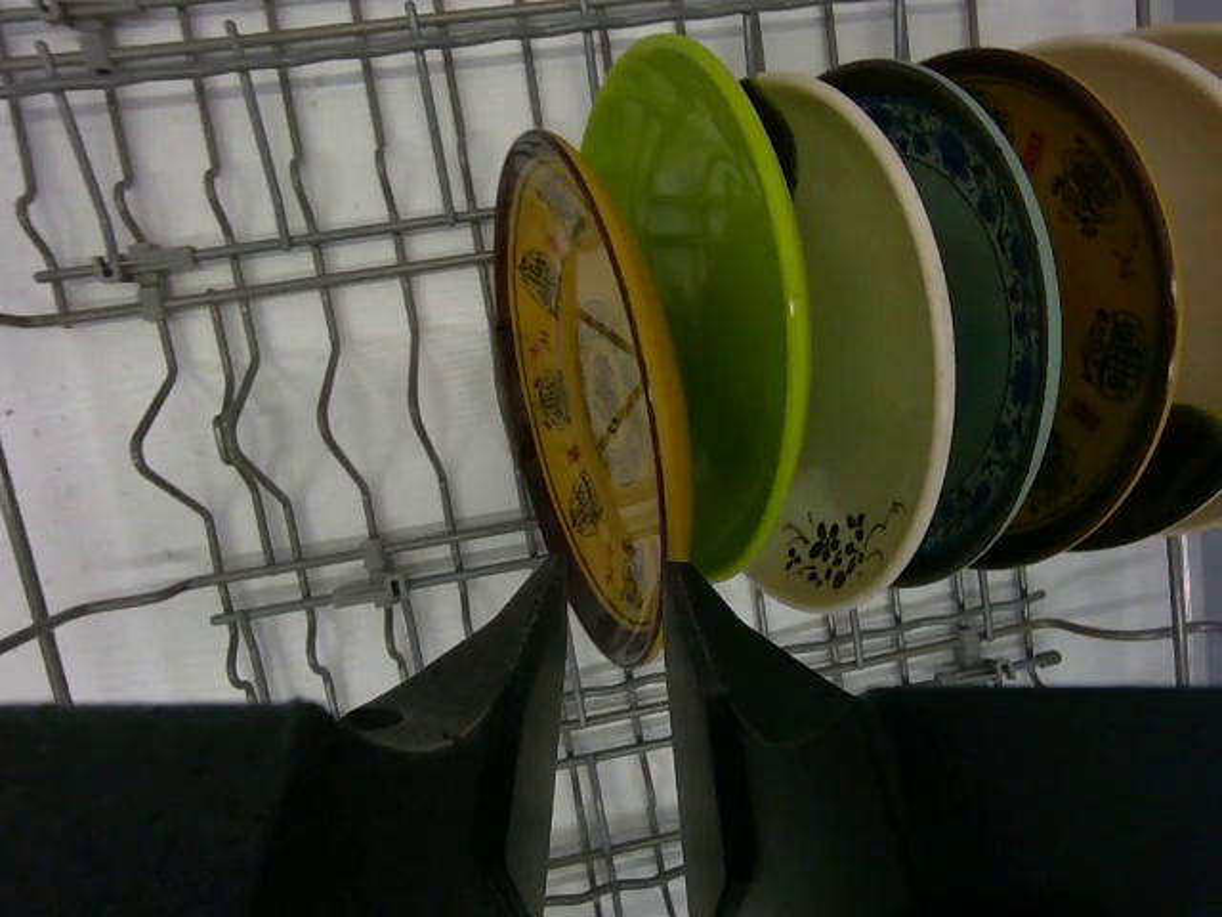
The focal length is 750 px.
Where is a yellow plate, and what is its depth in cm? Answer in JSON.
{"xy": [581, 440], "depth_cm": 21.6}
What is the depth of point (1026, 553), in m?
0.208
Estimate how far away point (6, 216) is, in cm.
25.8
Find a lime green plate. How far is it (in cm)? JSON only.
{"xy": [716, 249], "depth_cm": 17.3}
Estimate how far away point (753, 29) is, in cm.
28.1
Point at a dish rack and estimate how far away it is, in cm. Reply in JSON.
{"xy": [231, 287], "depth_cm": 26.9}
